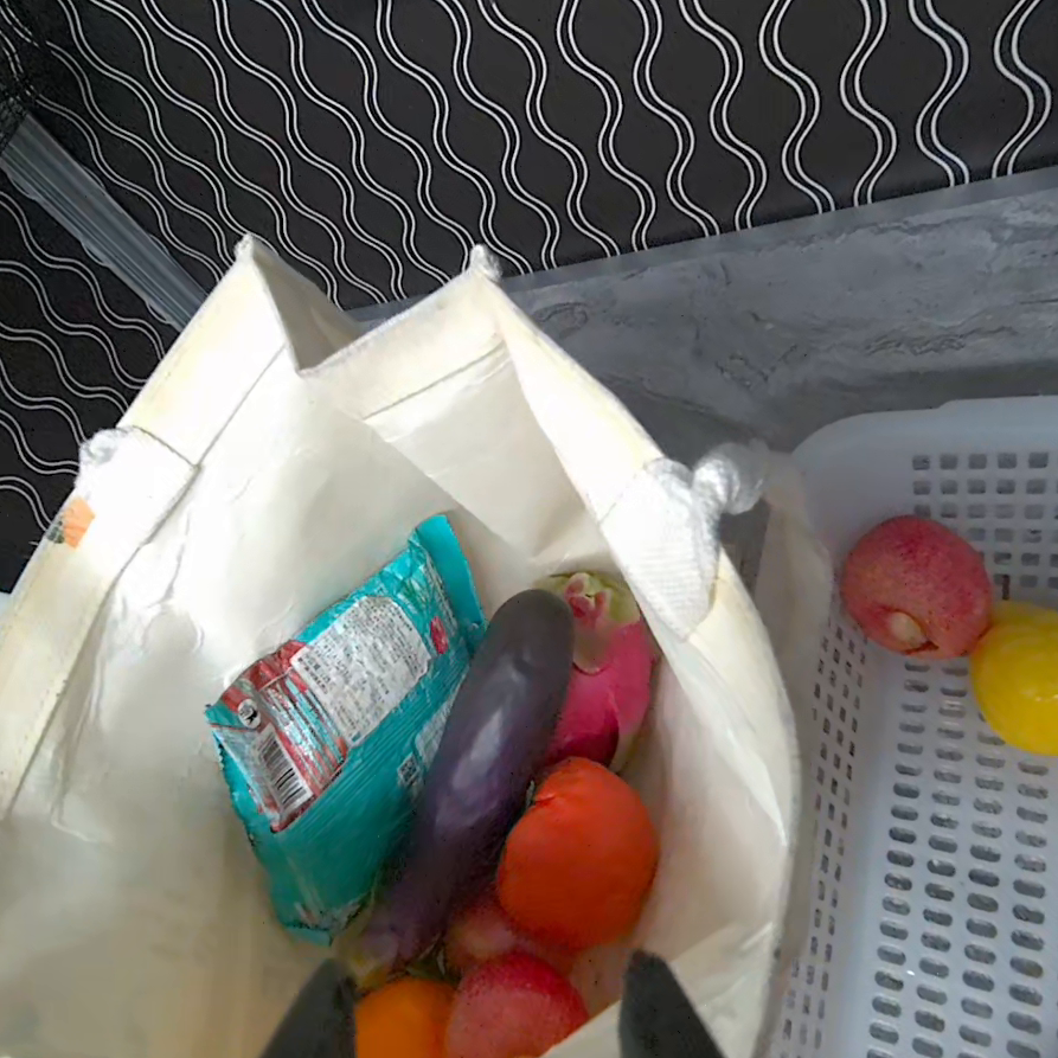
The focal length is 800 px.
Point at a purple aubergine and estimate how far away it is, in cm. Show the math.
Position in the image: (486, 744)
Edge pixels: (383, 972), (562, 598)
Span in the image = √((562 - 383)² + (972 - 598)²) = 415 px
True span ≈ 17.6 cm
Depth = focal length · true span / span in the image = 800 · 17.6 / 415 = 33.9 cm
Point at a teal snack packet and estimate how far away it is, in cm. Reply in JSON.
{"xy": [338, 720], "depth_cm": 35.9}
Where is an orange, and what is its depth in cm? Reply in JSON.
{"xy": [405, 1040], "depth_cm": 34.2}
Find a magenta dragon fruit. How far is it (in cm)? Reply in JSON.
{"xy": [607, 659], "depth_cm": 38.2}
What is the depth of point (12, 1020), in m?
0.263
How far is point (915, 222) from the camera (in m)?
0.506
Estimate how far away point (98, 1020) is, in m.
0.281
